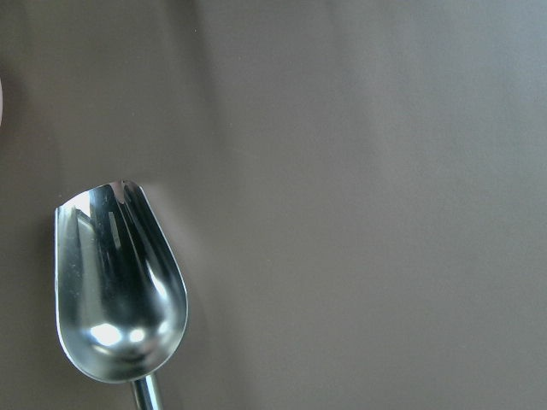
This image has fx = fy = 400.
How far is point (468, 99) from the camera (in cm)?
31.9
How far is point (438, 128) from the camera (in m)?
0.32
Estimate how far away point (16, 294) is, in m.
0.32
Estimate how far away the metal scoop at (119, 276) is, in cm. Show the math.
Actual span ~ 14.8 cm
Edge pixels: (118, 181), (122, 382)
Span in pixels = sqrt((122 - 118)**2 + (382 - 181)**2) = 201 px
Distance = focal length * actual span / span in pixels = 400 * 14.8 / 201 = 29.5 cm
